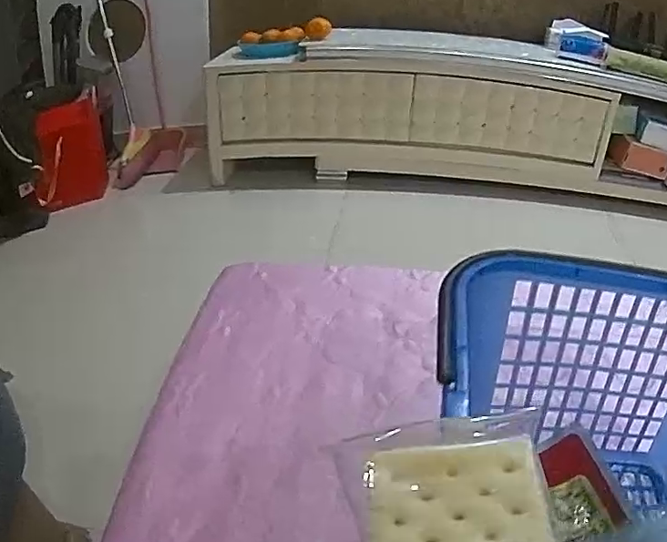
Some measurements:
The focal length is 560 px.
Where in the image do you see the cream cabinet, and how far from the camera (in cm)?
Answer:
(458, 115), 151.1cm
Need depth of point (100, 63) from the camera.
Answer:
about 175.7cm
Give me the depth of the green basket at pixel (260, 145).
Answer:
The camera can't see the green basket from here.
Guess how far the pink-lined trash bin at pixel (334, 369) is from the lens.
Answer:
I don't see a pink-lined trash bin.
What depth would a depth sensor at the camera report for point (566, 475)?
Answer:
about 28.5cm
Estimate how far from the lens the blue basket at pixel (595, 352) is.
Answer:
about 27.9cm
